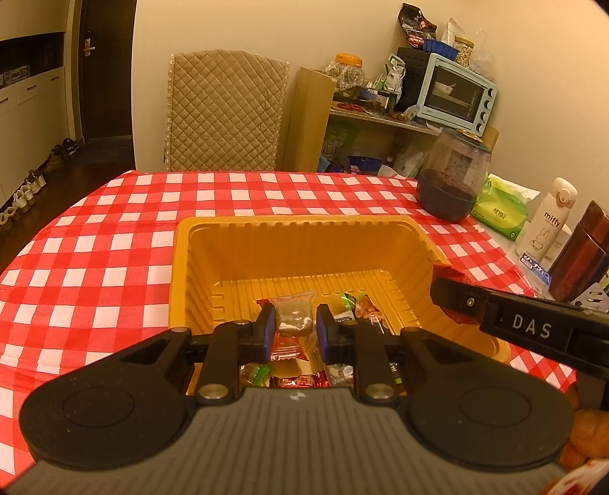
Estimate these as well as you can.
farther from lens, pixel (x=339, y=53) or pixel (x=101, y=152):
Pixel (x=101, y=152)
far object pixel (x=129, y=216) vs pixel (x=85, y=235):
Pixel (x=129, y=216)
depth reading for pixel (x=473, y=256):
0.417 m
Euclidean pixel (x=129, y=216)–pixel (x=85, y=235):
0.073 m
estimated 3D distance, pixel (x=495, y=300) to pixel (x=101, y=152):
2.970 m
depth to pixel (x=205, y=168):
1.028 m
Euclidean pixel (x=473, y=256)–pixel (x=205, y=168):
0.944 m
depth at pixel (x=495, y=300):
0.112 m
